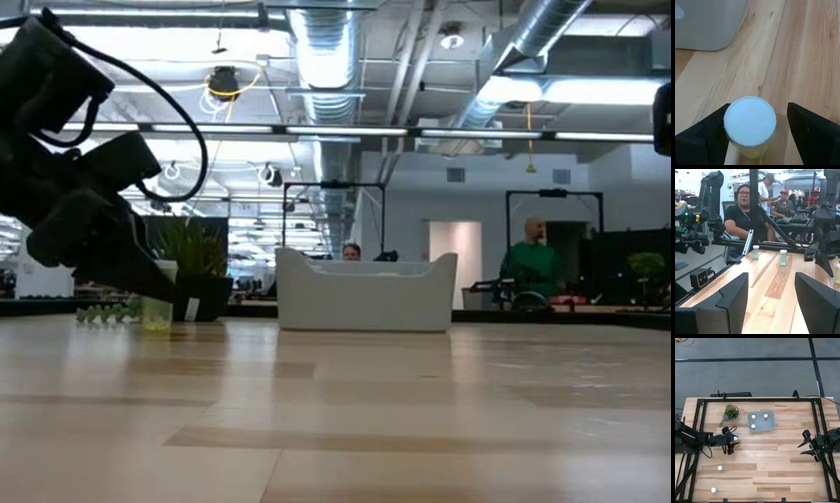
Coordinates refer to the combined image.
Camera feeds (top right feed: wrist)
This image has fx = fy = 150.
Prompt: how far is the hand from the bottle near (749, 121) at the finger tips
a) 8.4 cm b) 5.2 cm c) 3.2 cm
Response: c)

